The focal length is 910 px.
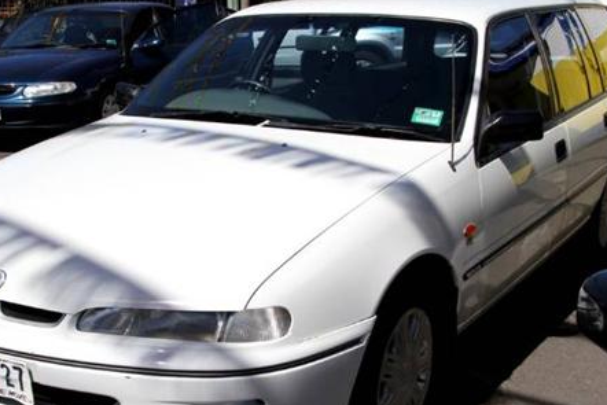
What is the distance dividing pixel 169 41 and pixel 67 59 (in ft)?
4.32

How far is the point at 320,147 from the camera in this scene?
358 cm

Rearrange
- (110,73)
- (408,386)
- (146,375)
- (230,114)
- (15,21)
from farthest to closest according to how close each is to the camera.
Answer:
(15,21), (110,73), (230,114), (408,386), (146,375)

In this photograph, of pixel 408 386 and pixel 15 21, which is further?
pixel 15 21

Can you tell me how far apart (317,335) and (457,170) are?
112 centimetres

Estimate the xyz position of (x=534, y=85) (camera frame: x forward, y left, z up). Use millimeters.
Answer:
(4406, -1097, 553)

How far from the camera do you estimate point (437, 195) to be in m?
3.35

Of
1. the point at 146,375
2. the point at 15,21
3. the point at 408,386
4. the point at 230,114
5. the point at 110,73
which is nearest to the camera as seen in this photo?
the point at 146,375

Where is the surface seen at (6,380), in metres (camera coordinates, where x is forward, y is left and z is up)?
(2.72, 0.90, -0.54)

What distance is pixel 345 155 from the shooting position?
3475 mm

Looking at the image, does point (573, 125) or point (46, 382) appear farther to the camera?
point (573, 125)

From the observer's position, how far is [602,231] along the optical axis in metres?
5.55

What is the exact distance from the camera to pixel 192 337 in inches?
102

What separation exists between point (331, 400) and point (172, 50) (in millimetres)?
7866

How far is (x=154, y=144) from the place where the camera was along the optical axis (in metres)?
3.69

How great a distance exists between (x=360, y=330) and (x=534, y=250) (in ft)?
5.46

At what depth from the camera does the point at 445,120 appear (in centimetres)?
373

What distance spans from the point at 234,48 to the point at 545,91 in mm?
1523

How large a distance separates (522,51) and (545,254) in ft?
3.20

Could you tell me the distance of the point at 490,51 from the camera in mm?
4053

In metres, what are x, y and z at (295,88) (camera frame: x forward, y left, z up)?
(4.06, 0.03, 0.50)

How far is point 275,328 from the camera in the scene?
8.62ft

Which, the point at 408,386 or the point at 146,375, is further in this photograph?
the point at 408,386
